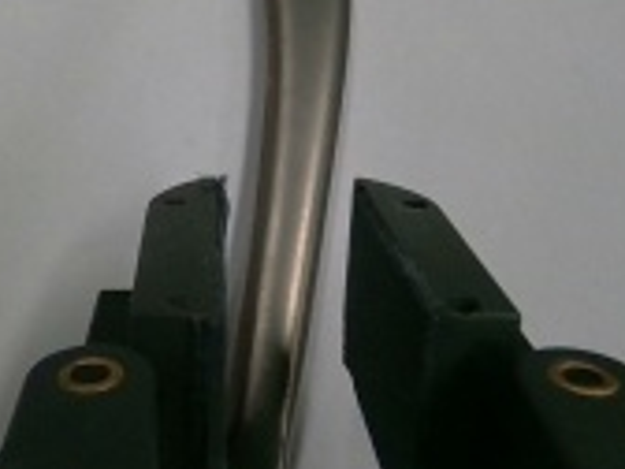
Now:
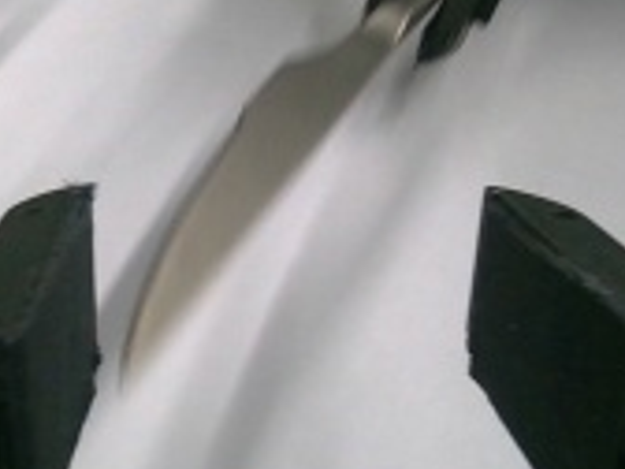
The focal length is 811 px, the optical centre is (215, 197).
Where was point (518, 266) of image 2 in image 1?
on the gripper
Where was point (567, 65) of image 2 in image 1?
out of view
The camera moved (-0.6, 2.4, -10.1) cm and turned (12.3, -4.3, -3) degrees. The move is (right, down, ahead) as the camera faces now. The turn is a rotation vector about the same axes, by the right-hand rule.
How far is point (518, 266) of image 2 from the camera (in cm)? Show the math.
Match in image 1: it moves with the camera, so can't triangulate
Estimated depth ≈ 8.9 cm
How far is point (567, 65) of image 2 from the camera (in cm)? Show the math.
Match in image 1: out of view, so can't triangulate
Estimated depth ≈ 30.0 cm
